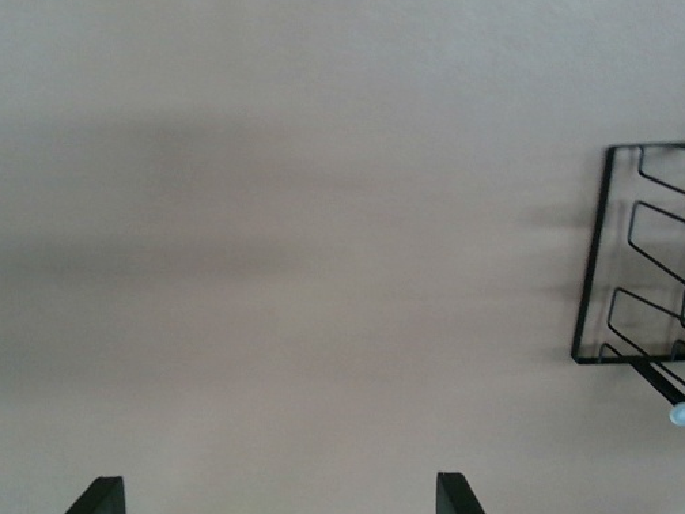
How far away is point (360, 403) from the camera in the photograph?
58.1 centimetres

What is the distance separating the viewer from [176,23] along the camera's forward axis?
43.9 centimetres

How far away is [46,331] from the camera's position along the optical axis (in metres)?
0.531

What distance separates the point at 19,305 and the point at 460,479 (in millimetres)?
523

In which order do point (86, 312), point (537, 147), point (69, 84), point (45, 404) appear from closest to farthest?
point (69, 84), point (537, 147), point (86, 312), point (45, 404)

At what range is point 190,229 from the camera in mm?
501

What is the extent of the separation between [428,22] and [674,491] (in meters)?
0.623

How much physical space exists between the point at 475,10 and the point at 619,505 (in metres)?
0.600

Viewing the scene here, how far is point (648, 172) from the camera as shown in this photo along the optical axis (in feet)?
1.644

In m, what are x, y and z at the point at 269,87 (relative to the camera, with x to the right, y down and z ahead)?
(-0.063, -0.146, 0.461)

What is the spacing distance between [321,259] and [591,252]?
0.871 feet

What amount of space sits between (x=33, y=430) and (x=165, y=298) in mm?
239

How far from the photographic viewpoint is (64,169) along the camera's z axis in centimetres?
47.5

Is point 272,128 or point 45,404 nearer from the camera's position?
point 272,128

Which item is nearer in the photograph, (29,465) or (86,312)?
(86,312)

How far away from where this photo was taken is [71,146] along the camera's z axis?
468 millimetres

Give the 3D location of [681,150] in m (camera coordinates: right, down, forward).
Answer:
(0.307, -0.096, 0.495)

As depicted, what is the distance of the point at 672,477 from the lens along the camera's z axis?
2.103 ft

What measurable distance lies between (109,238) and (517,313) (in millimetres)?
417

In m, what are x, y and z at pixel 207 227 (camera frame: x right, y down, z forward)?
(-0.130, -0.028, 0.502)

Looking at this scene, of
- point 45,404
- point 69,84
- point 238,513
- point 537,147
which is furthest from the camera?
point 238,513

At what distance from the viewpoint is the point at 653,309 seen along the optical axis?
0.552 meters

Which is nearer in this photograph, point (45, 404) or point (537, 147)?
point (537, 147)
